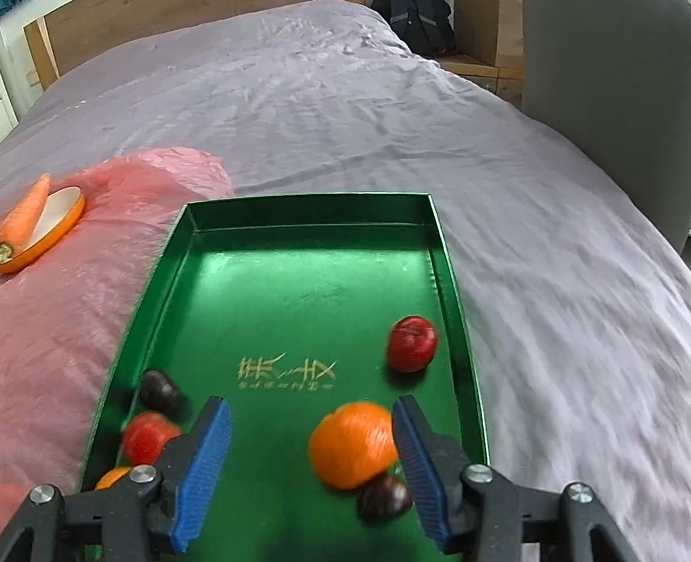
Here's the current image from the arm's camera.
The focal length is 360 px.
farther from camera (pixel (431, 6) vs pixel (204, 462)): pixel (431, 6)
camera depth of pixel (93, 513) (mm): 55
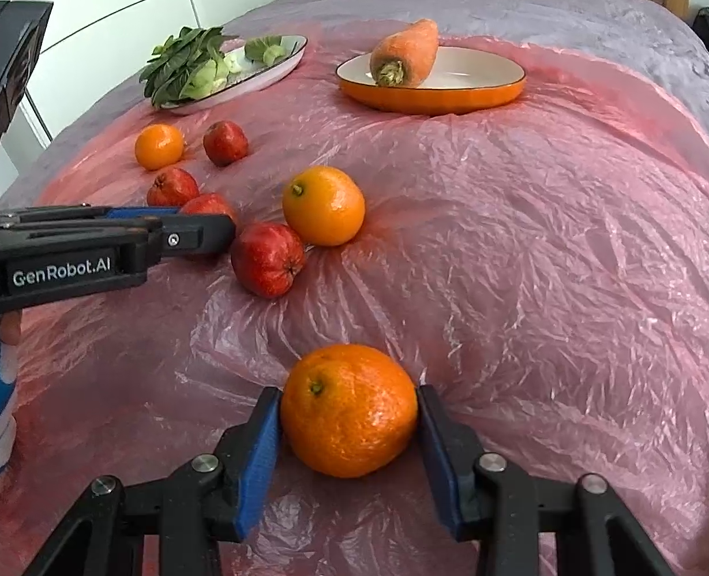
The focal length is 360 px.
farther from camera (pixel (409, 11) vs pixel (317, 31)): pixel (409, 11)
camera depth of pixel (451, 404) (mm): 102
